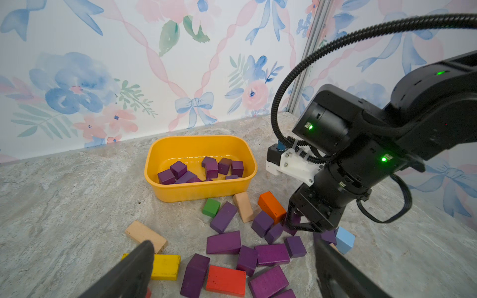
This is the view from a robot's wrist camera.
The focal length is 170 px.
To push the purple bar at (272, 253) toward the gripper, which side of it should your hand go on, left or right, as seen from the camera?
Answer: right
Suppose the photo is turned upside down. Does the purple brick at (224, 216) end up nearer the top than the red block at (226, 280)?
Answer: no
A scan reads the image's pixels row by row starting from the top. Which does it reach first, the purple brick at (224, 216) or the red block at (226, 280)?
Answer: the purple brick
